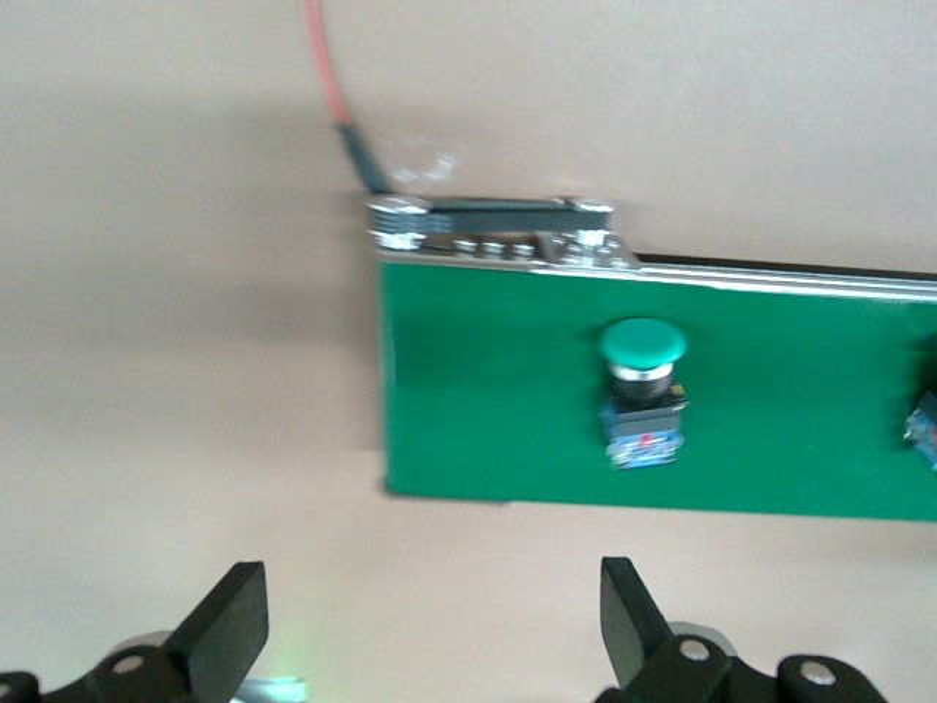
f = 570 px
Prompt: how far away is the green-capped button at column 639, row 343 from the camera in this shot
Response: Approximately 0.287 metres.

